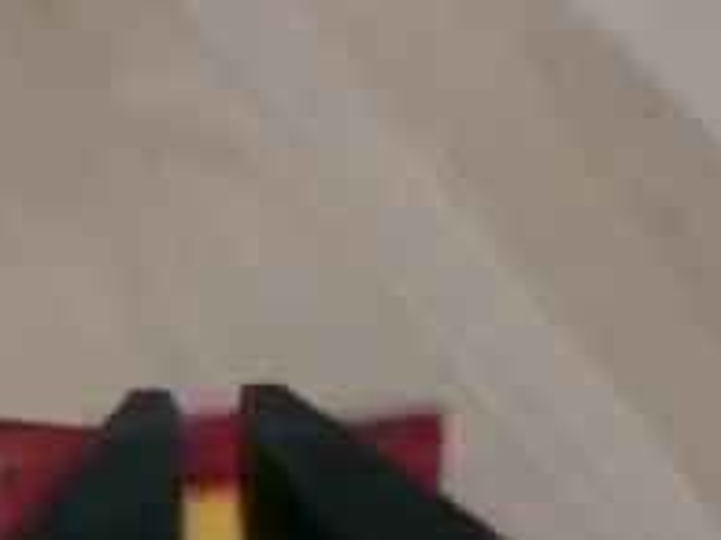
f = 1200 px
real distance the point at (475, 334) to the point at (327, 538): 5.6 inches
estimated depth of the point at (567, 493): 8.0 inches
depth to the point at (445, 49): 9.9 inches
the point at (475, 334) camera distance: 8.6 inches
farther from lens, the point at (223, 245) or the point at (327, 538): the point at (223, 245)
lens-to-point at (549, 46) distance: 9.9 inches
sensor-to-point at (109, 116) distance: 9.6 inches
